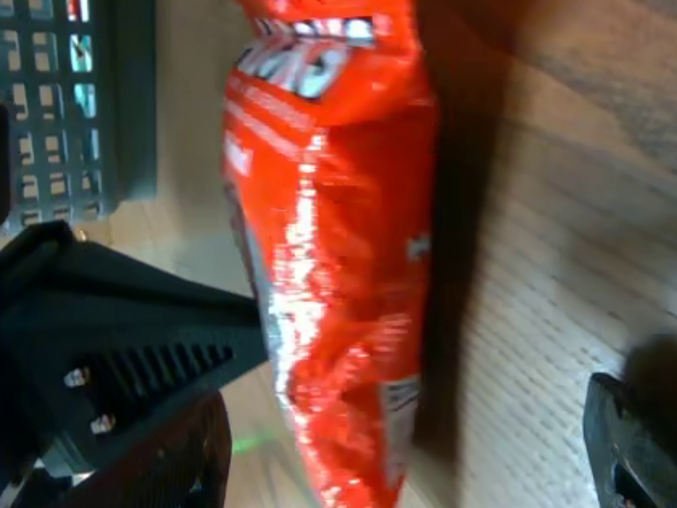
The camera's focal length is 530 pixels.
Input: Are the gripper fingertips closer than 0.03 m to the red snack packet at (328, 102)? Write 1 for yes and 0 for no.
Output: 0
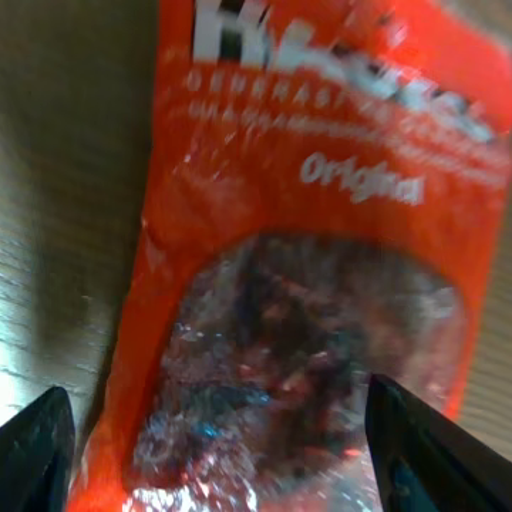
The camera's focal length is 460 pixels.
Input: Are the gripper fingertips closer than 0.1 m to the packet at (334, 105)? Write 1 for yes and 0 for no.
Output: 1
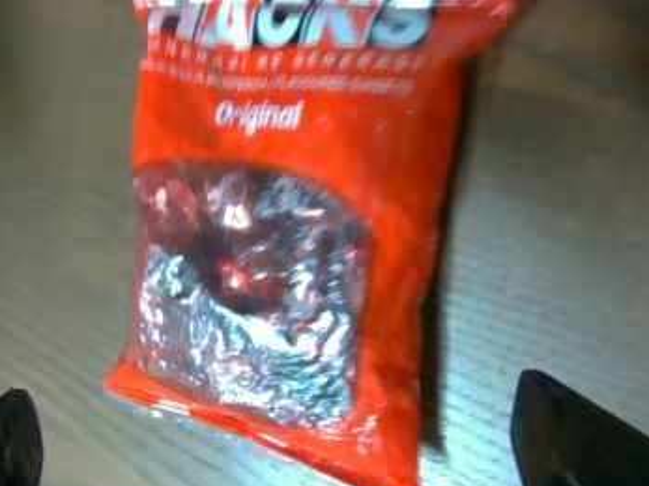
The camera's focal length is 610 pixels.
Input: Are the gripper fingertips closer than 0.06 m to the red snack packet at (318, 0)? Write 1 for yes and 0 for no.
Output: 0
